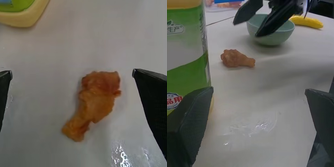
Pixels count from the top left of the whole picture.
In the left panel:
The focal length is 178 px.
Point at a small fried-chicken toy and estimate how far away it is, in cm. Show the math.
Location: (92, 103)
Endpoints: (79, 141), (106, 72)
Span in the image = √((106 - 79)² + (141 - 72)²) = 74 px
Real span ≈ 6.7 cm
Depth = focal length · real span / span in the image = 178 · 6.7 / 74 = 16.1 cm
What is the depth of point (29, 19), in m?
0.191
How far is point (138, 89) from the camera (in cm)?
10.0
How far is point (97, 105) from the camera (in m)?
0.156
